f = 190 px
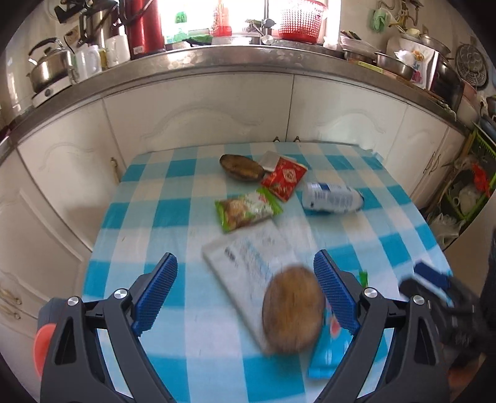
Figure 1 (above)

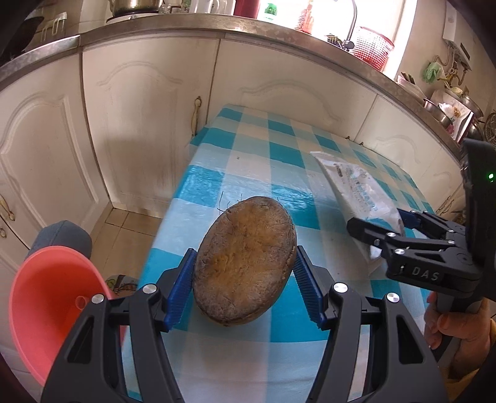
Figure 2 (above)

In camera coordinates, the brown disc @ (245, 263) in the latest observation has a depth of 100mm.
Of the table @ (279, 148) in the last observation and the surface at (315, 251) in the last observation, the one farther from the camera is the table @ (279, 148) in the last observation.
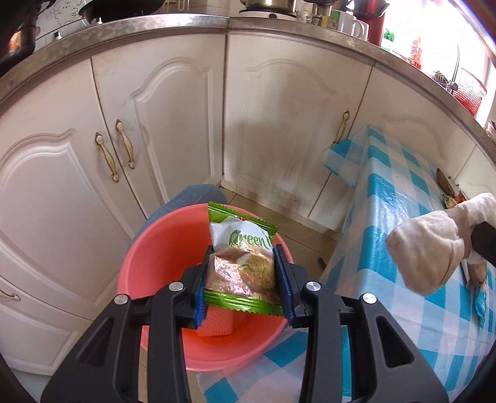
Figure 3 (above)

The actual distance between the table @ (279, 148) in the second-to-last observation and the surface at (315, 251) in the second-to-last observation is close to 182mm.
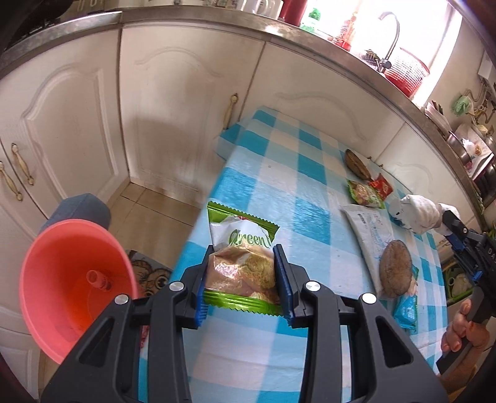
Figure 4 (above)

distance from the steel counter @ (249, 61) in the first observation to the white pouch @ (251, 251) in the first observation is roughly 309mm
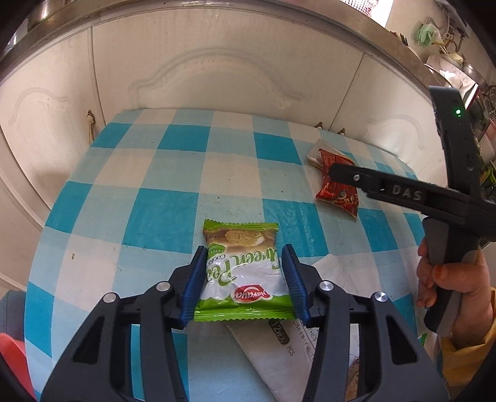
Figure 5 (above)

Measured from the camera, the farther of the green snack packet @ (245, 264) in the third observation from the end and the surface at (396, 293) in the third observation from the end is the surface at (396, 293) in the third observation from the end.
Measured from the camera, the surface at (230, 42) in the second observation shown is 296mm away.
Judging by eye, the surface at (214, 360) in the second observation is 89mm from the camera.
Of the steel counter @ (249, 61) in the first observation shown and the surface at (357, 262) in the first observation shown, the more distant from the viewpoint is the steel counter @ (249, 61) in the first observation shown.
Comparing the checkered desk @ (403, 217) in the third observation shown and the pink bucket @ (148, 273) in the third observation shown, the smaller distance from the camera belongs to the checkered desk.
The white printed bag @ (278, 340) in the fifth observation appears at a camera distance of 88mm.
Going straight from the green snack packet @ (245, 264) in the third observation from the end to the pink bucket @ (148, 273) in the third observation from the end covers 217mm.
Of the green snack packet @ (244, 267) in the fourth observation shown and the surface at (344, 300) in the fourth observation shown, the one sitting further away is the green snack packet @ (244, 267) in the fourth observation shown.
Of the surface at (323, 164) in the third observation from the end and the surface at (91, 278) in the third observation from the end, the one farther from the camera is the surface at (323, 164) in the third observation from the end.
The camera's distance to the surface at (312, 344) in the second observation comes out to 106mm.
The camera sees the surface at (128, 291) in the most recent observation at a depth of 99mm.
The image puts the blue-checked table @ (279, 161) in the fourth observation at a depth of 284mm.
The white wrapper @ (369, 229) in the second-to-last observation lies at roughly 234mm from the camera.
